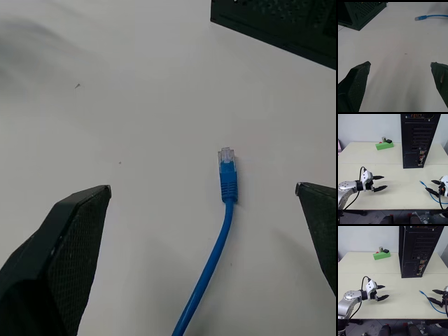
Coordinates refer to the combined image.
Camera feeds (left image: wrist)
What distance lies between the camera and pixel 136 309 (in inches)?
5.14

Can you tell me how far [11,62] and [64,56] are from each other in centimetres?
5.2

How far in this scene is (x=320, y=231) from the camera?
8.5 cm

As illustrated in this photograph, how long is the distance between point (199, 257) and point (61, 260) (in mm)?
101

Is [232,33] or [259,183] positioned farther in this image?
[232,33]

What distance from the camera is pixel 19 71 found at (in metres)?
0.269

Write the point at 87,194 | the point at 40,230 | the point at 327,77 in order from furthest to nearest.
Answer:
the point at 327,77
the point at 87,194
the point at 40,230

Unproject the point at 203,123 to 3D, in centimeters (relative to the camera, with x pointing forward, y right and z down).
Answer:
(21.6, 2.8, -3.5)

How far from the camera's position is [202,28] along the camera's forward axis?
300 mm

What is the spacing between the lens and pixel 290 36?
0.257m

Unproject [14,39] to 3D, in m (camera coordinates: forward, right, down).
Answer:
(0.301, -0.166, -0.140)

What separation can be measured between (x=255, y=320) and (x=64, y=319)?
0.099 metres

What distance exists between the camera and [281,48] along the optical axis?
271 mm

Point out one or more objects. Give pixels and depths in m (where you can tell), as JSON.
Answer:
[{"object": "pale bench", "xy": [131, 105]}, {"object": "small clear plug", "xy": [227, 155]}, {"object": "blue ethernet cable", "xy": [217, 245]}, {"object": "black computer tower", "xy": [305, 31], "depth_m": 0.245}]

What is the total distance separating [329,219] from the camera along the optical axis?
0.261 feet

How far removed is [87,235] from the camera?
7.9 cm

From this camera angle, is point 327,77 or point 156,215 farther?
point 327,77

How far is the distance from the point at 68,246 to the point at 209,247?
0.339ft
